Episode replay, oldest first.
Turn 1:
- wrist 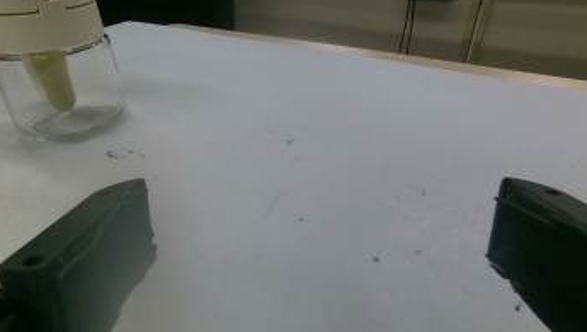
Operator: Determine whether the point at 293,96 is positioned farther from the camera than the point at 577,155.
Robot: yes
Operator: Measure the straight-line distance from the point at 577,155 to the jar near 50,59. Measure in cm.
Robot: roughly 36.7 cm
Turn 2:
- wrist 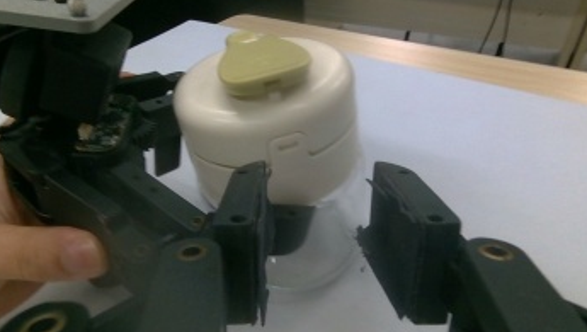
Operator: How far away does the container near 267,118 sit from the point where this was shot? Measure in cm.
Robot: Estimated at 13.2 cm.
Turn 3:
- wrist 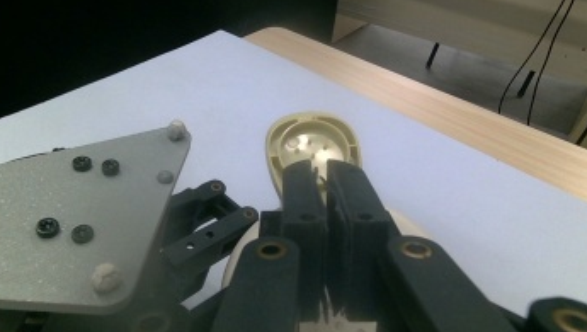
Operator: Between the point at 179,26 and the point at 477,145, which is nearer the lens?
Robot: The point at 477,145 sits closer.
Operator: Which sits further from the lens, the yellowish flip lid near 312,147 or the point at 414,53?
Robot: the point at 414,53
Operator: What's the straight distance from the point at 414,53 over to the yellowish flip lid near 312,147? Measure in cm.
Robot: I'd say 186.5 cm.
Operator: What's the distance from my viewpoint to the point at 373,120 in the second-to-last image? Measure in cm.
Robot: Somewhere near 31.8 cm.
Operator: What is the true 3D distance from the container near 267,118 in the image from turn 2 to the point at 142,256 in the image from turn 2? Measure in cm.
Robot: About 6.3 cm apart.
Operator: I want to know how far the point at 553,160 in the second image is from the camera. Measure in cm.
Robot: That's 25.6 cm.
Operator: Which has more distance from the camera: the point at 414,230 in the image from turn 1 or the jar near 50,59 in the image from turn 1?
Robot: That would be the jar near 50,59 in the image from turn 1.
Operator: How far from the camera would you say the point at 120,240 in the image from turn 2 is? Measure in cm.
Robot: Looks like 12.2 cm.
